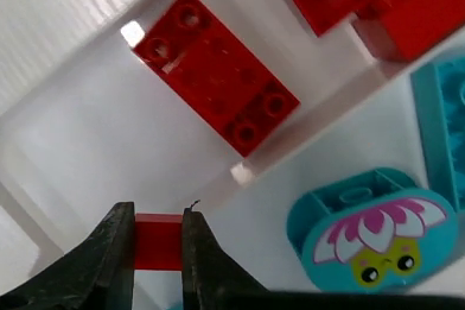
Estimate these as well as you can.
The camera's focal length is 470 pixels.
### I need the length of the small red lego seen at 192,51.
close to 2.4 inches

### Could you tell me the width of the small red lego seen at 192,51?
Probably around 1.2 inches.

